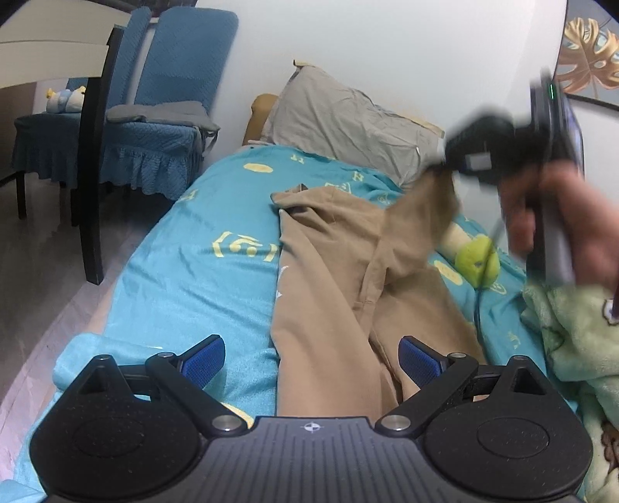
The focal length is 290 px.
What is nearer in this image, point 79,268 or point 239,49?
point 79,268

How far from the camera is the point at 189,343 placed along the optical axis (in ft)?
0.655

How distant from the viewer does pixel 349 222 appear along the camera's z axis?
1.179ft

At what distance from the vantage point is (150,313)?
8.40 inches

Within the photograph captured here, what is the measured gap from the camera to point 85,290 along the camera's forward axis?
25.68 inches

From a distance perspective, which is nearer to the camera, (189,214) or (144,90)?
(189,214)

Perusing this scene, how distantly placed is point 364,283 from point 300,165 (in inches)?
22.11

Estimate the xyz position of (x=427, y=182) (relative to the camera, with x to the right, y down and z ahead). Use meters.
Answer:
(0.124, -0.094, 0.285)

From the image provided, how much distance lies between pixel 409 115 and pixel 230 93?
764 millimetres

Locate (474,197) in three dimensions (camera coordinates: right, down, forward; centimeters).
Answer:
(83.1, -36.8, 128.4)

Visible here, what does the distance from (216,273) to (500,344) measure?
40.4 centimetres

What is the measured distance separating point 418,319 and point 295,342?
150mm

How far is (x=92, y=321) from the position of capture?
20.5 centimetres

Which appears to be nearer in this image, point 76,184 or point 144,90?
point 76,184

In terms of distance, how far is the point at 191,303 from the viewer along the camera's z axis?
0.773 ft

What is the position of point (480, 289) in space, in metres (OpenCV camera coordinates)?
(0.339, 0.040, 0.512)

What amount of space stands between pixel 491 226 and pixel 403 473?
1.375 m

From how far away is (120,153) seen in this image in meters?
0.714

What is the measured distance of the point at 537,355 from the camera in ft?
1.291

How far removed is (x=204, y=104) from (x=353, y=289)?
3.752ft

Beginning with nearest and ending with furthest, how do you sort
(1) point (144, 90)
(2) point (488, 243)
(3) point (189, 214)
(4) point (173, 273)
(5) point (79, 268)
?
(4) point (173, 273), (3) point (189, 214), (2) point (488, 243), (5) point (79, 268), (1) point (144, 90)

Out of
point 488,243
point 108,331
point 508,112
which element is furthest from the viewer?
point 508,112

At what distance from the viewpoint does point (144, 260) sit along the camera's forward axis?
27.5 cm
